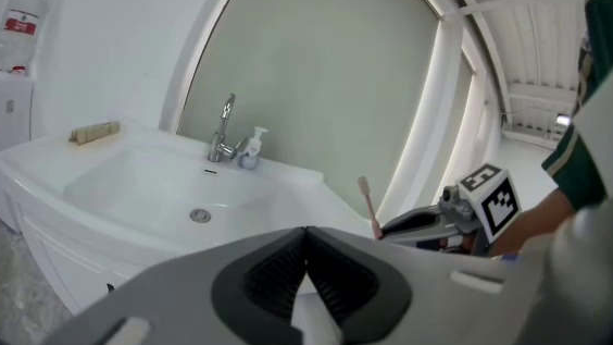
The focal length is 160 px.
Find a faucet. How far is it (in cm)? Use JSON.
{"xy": [219, 150], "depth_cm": 56.2}
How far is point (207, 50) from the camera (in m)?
0.64
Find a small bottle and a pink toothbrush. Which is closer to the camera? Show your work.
Small bottle: pixel (248, 160), depth ≈ 60.1 cm
Pink toothbrush: pixel (364, 185), depth ≈ 20.6 cm
Comparison: 20.6 < 60.1
Closer: pink toothbrush
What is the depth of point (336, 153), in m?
1.00
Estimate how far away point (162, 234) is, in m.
0.33
